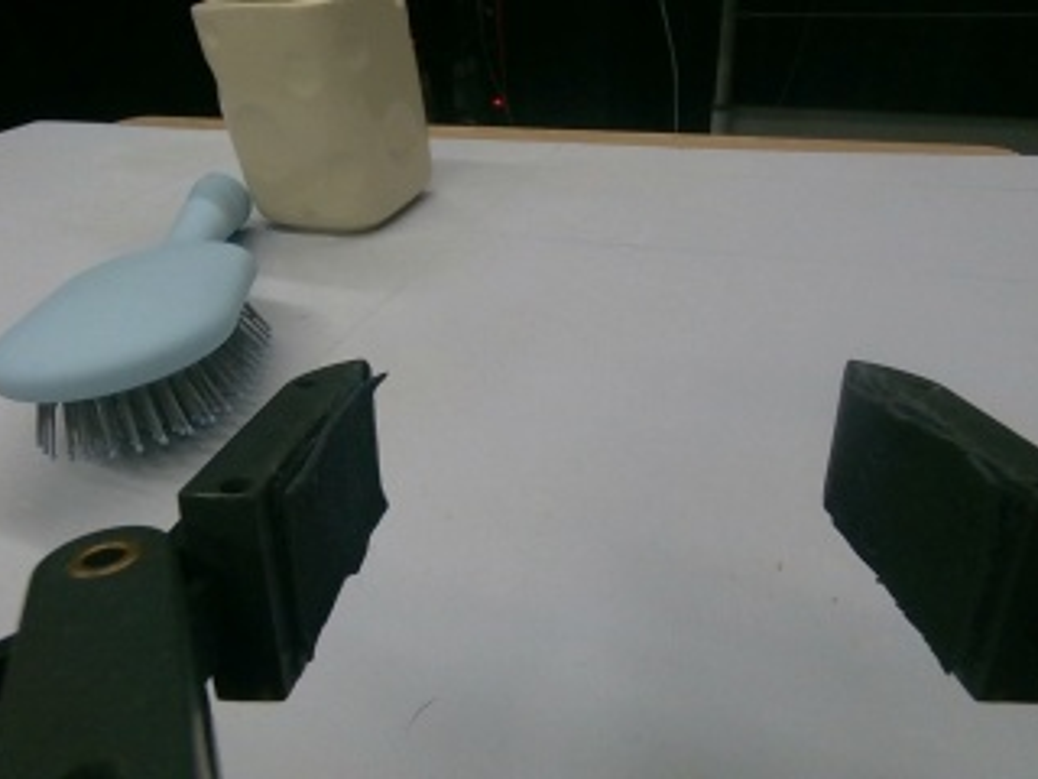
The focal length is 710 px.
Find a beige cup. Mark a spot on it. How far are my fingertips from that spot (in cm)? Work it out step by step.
Where the fingertips would meet: at (602, 430), depth ≈ 11.2 cm
Beige cup: at (313, 56), depth ≈ 30.6 cm
Ahead = object depth − fingertip depth = 30.6 − 11.2 = 19.4 cm
Right of the fingertips ≈ -11.1 cm
Down from the fingertips ≈ -15.1 cm
Distance = √(ahead² + right² + down²) = √(19.4² + (-11.1)² + (-15.1)²) = 27.0 cm
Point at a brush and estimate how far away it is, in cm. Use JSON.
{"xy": [131, 355], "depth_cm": 20.0}
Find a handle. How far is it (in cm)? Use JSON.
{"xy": [215, 209], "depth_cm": 33.4}
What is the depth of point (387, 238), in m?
0.35
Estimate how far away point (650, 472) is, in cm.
20.1
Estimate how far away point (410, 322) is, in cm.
28.1
